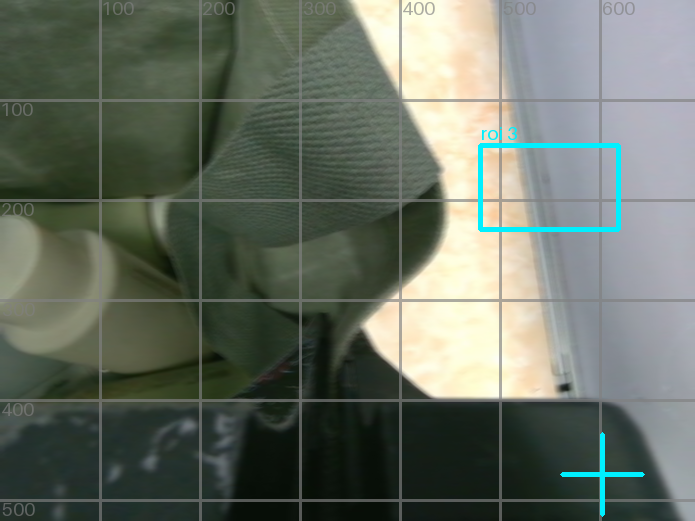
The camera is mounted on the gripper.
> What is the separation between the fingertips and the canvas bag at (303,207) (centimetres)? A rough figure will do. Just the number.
5
